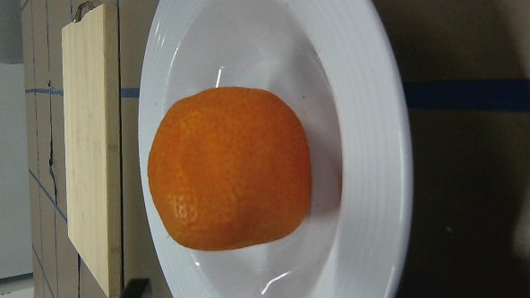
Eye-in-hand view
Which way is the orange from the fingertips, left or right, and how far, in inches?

left by 0.7 in

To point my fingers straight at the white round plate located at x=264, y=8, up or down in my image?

up

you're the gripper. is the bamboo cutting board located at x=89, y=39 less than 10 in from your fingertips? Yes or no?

no

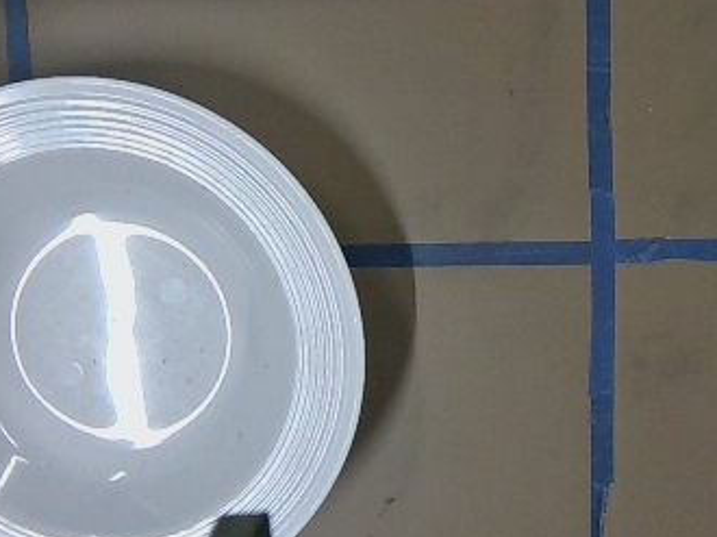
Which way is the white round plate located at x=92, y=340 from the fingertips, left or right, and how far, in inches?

left by 7.4 in

